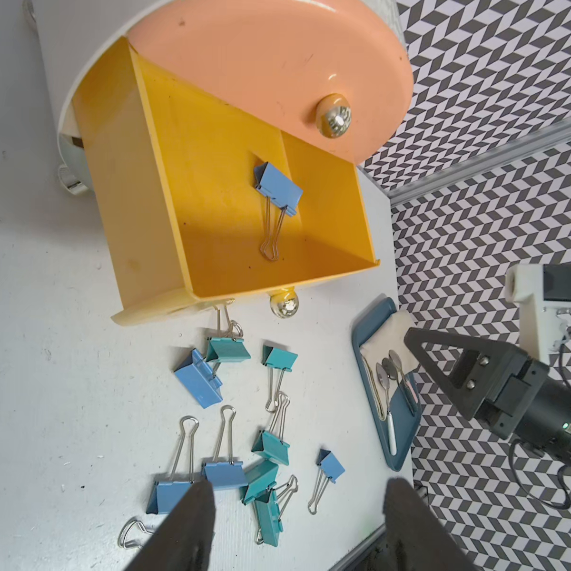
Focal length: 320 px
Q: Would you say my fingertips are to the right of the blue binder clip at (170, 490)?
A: yes
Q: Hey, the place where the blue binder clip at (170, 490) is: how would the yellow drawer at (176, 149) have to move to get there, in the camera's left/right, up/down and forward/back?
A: 0.022 m left, 0.272 m down, 0.046 m forward
